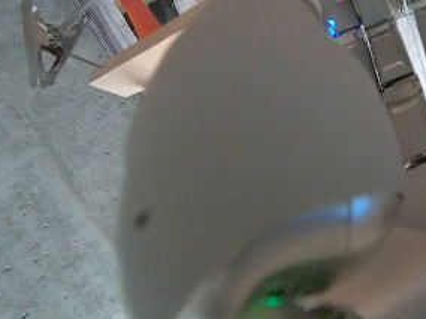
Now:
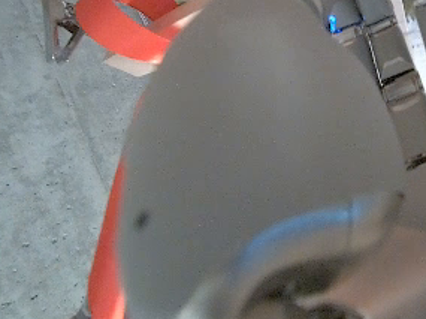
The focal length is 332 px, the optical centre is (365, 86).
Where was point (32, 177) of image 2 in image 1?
[1, 203]
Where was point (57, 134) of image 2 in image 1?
[20, 156]
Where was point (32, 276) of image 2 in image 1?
[19, 297]
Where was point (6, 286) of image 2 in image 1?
out of view
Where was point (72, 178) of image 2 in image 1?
[44, 198]
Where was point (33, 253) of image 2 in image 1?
[16, 276]
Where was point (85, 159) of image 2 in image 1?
[55, 176]
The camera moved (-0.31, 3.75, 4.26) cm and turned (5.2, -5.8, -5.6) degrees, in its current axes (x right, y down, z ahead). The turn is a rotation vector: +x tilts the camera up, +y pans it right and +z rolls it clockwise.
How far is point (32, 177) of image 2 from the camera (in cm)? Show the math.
Match in image 1: (1, 203)
Lens distortion: small, but non-square pixels can throw off triangulation
Depth ~ 65.8 cm
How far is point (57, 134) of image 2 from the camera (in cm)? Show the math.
Match in image 1: (20, 156)
Lens distortion: small, but non-square pixels can throw off triangulation
Depth ~ 69.9 cm
